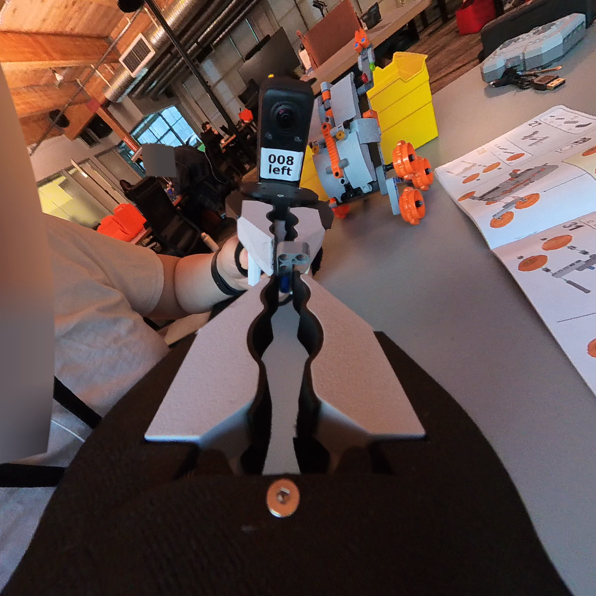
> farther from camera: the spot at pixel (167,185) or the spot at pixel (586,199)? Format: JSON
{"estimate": "spot at pixel (167,185)"}
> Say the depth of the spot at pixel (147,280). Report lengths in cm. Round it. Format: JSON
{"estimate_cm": 41}
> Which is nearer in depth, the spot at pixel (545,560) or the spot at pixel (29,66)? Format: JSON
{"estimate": "spot at pixel (545,560)"}
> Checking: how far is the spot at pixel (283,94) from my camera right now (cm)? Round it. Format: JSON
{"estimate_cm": 22}
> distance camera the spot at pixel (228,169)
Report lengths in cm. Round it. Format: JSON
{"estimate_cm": 358}
